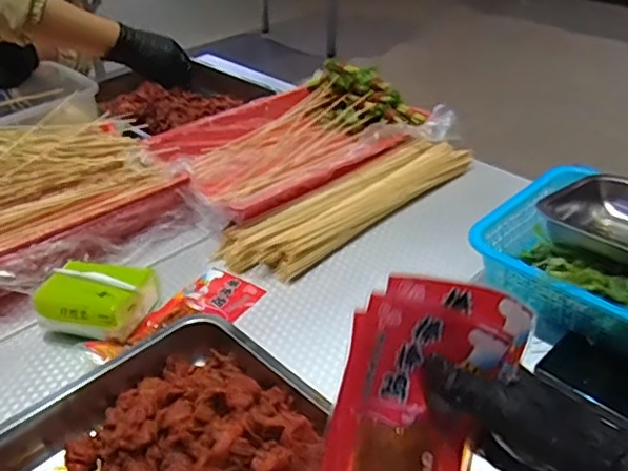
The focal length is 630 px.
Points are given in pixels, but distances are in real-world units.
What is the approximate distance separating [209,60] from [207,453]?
1.020 meters

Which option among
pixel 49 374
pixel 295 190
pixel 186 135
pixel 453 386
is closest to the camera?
pixel 453 386

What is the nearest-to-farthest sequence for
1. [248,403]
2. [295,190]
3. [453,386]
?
[453,386], [248,403], [295,190]

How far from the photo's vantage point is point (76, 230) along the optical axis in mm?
741

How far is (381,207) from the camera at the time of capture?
0.839 meters

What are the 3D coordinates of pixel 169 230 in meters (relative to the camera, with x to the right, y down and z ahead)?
(-0.190, -0.006, 0.816)

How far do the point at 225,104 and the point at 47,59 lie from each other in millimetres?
333

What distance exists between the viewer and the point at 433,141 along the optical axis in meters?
0.925

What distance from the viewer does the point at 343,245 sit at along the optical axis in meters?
0.789

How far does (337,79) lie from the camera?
3.402 ft

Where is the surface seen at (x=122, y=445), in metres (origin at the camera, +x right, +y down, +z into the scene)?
(-0.159, 0.175, 0.511)

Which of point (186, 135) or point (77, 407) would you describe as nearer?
point (77, 407)

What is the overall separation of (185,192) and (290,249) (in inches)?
7.42

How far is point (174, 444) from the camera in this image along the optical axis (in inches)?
20.21

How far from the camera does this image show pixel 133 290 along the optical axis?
2.155 feet

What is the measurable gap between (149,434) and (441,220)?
1.706 feet

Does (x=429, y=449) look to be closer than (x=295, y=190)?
Yes

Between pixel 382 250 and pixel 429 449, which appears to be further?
pixel 382 250

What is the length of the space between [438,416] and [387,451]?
0.038m

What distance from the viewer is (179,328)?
611 mm

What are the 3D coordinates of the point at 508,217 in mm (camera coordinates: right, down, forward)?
(220, -21, 721)

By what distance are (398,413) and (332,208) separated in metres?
0.461

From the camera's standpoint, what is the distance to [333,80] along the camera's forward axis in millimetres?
1038
